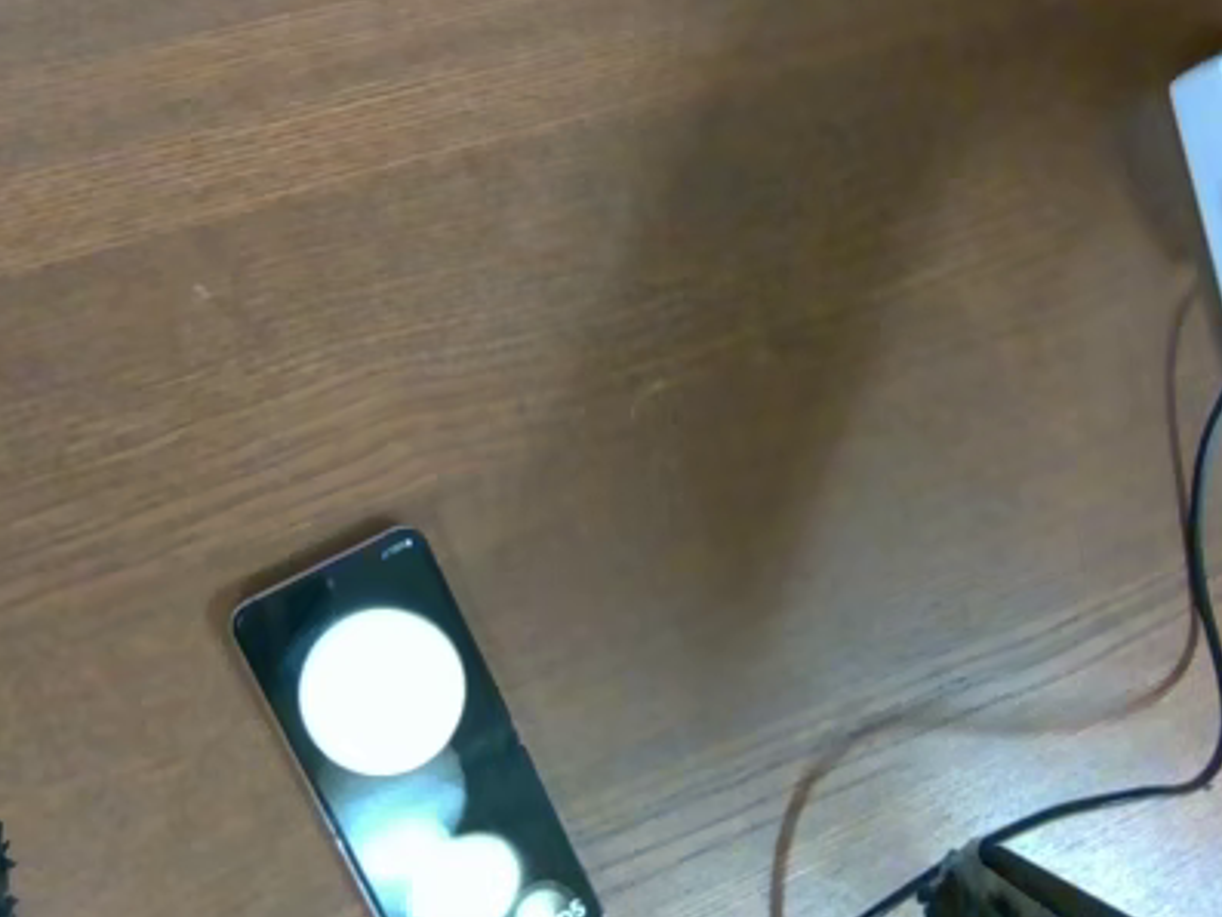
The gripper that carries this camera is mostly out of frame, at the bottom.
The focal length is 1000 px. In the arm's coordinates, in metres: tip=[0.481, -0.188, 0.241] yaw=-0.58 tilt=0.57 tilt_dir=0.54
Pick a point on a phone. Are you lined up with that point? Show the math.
Phone: at (352, 638)
Going straight down, the gripper lands at: (285, 677)
Offset right in the image: about 0.021 m
Offset up in the image: about 0.013 m
Image right, in the arm's axes = (cos(yaw), sin(yaw)) = (cos(-0.58), sin(-0.58)) = (0.836, -0.548)
Image up, in the arm's axes = (-sin(yaw), cos(yaw)) = (0.548, 0.836)
Move = offset right * image right + offset up * image up = 0.021 * (0.836, -0.548) + 0.013 * (0.548, 0.836) = (0.025, -0.001) m
Target = tip + move = (0.481, -0.188) + (0.025, -0.001) = (0.506, -0.189) m
Distance to move = sqrt(0.025^2 + (-0.001)^2) = 0.025 m
Lined up (within 0.02 m)? 0.025 >= 0.02, so no
